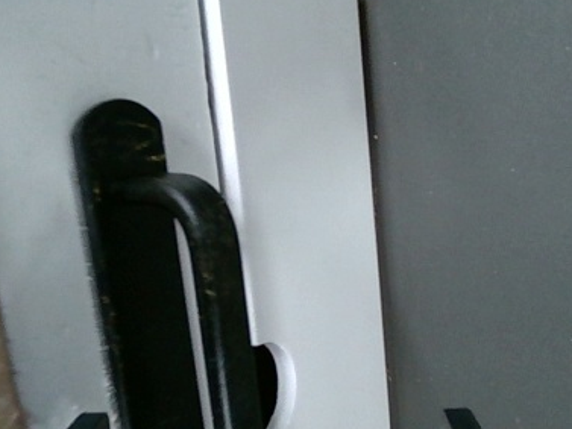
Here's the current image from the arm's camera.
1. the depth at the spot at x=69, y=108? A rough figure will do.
around 15 centimetres
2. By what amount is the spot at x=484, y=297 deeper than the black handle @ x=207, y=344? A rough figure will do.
around 13 centimetres
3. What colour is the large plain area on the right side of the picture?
Dark grey
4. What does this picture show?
A close-up of a dark pull handle with a backplate on a pale surface, next to a pale strip with a rounded cutout and a plain grey area on the right.
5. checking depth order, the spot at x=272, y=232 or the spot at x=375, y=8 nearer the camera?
the spot at x=272, y=232
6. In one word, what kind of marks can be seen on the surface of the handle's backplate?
Scratches
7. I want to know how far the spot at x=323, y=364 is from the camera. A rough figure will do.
around 25 centimetres
